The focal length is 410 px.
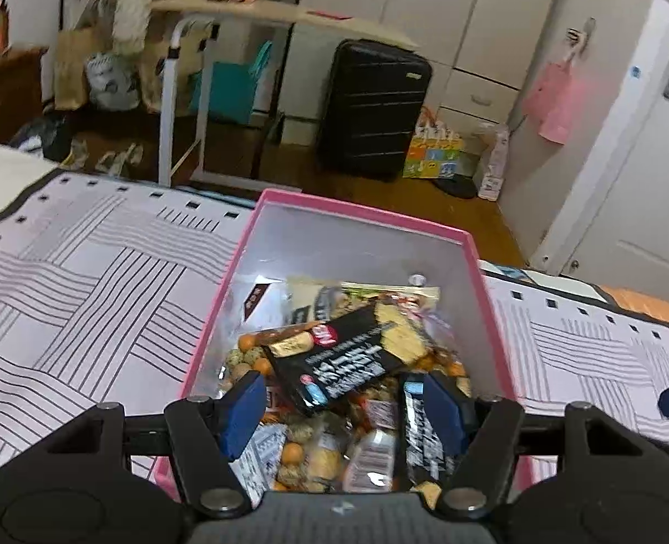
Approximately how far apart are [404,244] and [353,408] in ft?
0.60

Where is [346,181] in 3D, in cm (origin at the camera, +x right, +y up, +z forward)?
(4.7, 34.3, 154.3)

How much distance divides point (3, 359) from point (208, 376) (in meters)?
0.21

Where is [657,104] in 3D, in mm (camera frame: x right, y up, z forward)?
(1019, 543, 934)

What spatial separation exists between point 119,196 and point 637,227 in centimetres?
156.1

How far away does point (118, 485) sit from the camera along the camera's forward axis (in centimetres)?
5.6

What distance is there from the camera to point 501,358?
26.7 centimetres

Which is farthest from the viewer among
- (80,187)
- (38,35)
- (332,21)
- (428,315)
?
(38,35)

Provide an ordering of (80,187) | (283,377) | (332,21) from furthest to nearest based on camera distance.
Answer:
(332,21)
(80,187)
(283,377)

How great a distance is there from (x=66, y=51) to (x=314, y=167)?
1105 millimetres

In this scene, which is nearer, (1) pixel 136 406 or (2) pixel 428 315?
(1) pixel 136 406

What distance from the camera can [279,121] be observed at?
158.6 centimetres

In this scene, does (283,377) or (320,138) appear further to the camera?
(320,138)

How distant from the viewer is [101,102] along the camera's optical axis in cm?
126.5

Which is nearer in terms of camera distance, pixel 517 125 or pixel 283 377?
pixel 283 377

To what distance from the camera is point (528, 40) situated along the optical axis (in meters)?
1.41

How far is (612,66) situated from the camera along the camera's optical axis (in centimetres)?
97.7

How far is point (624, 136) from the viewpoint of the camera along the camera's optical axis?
1027 millimetres

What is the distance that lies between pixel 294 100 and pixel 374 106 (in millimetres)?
348

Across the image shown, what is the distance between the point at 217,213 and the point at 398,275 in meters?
0.23

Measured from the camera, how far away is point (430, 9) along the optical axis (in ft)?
4.38

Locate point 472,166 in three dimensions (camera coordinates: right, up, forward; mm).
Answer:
(621, 482, 1765)

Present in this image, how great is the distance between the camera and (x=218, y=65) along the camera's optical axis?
46.82 inches
